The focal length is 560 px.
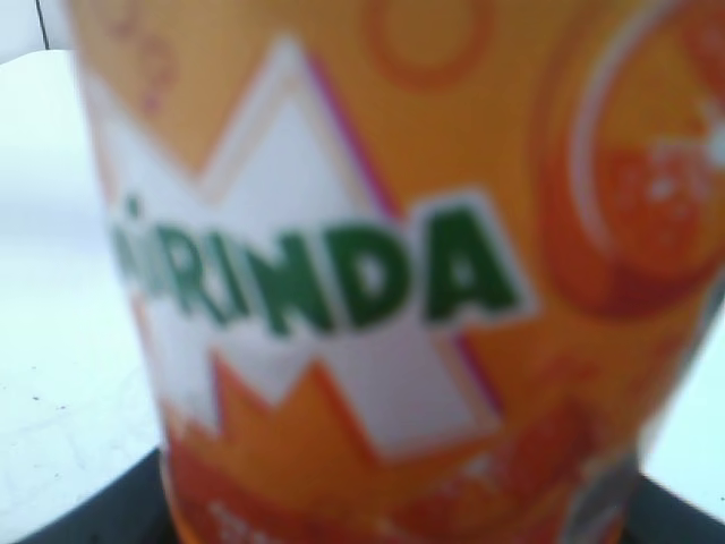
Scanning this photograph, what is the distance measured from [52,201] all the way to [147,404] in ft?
0.61

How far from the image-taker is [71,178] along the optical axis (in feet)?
1.20

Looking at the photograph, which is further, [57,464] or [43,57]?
[43,57]

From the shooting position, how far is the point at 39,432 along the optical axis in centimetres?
20.2

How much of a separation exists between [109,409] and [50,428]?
20mm

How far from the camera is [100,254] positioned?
29.8cm

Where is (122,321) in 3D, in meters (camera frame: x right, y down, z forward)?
(-0.109, 0.031, 0.255)

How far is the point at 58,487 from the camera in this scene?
183mm

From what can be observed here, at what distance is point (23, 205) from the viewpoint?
1.093 feet

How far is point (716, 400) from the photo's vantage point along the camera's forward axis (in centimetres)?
23.5

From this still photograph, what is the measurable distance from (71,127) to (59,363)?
268mm

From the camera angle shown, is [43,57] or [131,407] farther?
[43,57]

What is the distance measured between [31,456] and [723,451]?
0.25m

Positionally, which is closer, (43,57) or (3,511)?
(3,511)

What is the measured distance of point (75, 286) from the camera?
27.4 centimetres

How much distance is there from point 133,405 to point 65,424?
0.02 meters

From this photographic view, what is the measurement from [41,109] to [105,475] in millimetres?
378

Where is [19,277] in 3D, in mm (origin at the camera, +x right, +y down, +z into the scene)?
(-168, 12, 276)

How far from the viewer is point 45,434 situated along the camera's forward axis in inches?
7.92

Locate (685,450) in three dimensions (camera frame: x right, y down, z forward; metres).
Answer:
(0.122, 0.074, 0.212)

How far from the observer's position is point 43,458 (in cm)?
19.3
